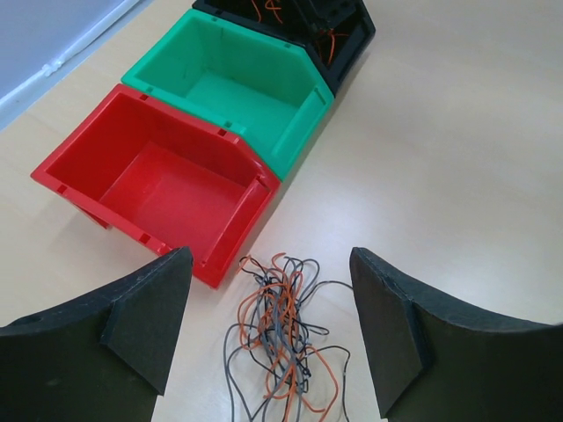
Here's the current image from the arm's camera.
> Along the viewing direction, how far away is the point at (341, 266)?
Around 0.332 m.
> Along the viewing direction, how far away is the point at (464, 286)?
Around 0.322 m.
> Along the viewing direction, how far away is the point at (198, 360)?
Around 0.300 m.
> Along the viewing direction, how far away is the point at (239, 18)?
Around 0.364 m.
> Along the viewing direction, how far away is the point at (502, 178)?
Around 0.367 m.
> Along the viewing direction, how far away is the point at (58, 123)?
Around 0.410 m.
